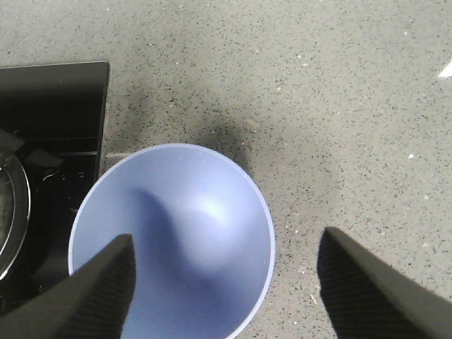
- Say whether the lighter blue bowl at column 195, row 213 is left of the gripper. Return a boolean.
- True
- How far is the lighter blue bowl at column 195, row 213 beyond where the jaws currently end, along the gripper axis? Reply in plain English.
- For the fingertips to be even with the lighter blue bowl at column 195, row 213, the arm must advance 182 millimetres.
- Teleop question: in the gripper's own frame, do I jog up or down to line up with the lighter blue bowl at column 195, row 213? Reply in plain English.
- In the gripper's frame, pointing straight at the lighter blue bowl at column 195, row 213 requires the gripper to move down.
